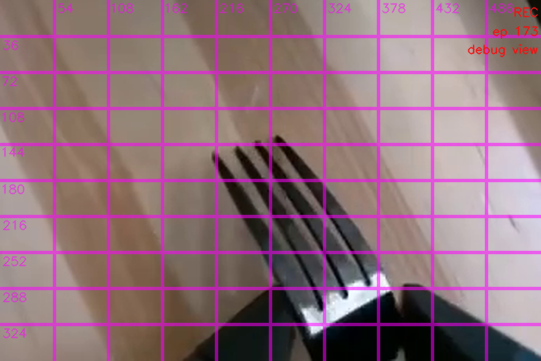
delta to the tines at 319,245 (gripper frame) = left by 6mm; up by 18mm; back by 7mm
